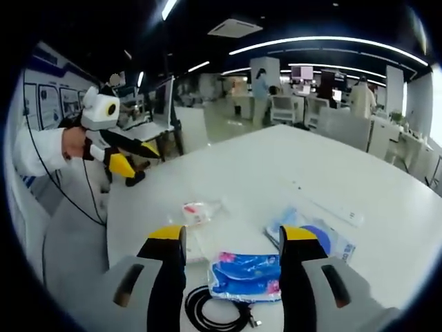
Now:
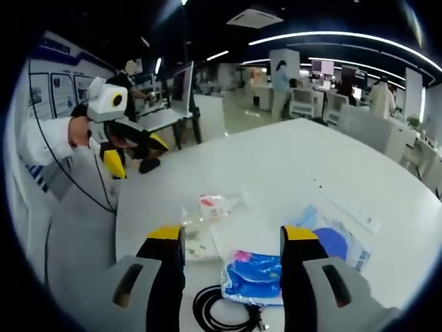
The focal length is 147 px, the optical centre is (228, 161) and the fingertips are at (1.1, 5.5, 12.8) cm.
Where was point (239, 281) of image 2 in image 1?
[226, 280]
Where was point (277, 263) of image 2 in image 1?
[261, 261]
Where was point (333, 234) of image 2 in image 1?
[315, 231]
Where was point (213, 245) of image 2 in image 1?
[198, 248]
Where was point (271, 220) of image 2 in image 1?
[252, 222]
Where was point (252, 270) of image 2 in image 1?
[237, 269]
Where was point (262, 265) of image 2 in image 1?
[247, 265]
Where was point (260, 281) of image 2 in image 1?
[245, 279]
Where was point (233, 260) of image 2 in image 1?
[218, 261]
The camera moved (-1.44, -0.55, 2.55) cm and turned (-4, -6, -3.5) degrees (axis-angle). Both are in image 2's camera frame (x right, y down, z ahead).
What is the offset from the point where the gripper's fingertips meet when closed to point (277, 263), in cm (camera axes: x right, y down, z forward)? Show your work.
Match in image 1: (261, 261)
Lens distortion: too large to triangulate
Depth ≈ 21.4 cm
Right of the camera ≈ 9.2 cm
Down from the camera ≈ 19.0 cm
Offset = (right, down, depth) - fingertips = (9.2, 19.0, 21.4) - (1.1, 5.5, 12.8) = (8.1, 13.5, 8.6) cm
If I closed now, would that point be between the fingertips? no
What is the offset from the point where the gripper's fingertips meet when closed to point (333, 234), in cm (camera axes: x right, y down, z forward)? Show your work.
Match in image 1: (315, 231)
Lens distortion: too large to triangulate
Depth ≈ 22.9 cm
Right of the camera ≈ 23.1 cm
Down from the camera ≈ 16.1 cm
Offset = (right, down, depth) - fingertips = (23.1, 16.1, 22.9) - (1.1, 5.5, 12.8) = (22.0, 10.6, 10.1) cm
If I closed now, would that point be between the fingertips? no
